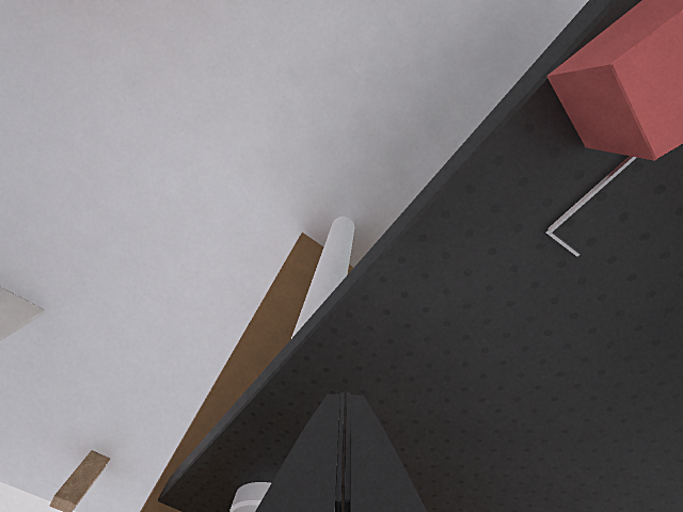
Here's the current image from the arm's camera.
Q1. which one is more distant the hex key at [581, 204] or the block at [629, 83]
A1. The hex key.

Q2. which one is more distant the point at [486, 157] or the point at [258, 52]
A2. The point at [258, 52].

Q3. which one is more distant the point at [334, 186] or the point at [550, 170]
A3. The point at [334, 186].

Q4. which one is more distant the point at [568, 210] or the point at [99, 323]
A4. The point at [99, 323].

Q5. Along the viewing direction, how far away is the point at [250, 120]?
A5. 100.0 centimetres.

